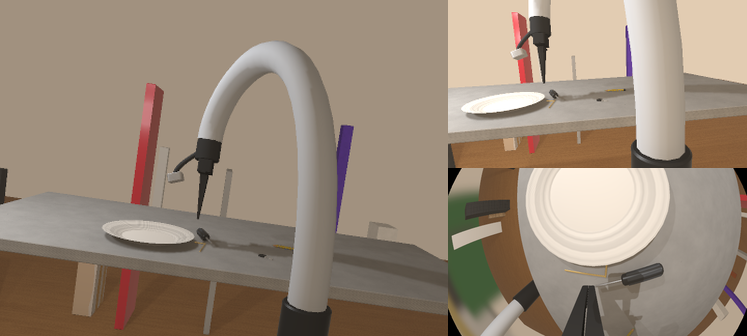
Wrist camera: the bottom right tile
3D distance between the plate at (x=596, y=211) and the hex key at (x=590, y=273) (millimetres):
113
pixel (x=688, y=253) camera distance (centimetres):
13.7
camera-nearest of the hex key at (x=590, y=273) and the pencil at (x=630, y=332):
hex key
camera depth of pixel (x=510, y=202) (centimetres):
110.6
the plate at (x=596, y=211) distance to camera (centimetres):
14.5
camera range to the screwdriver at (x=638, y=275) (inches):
5.9
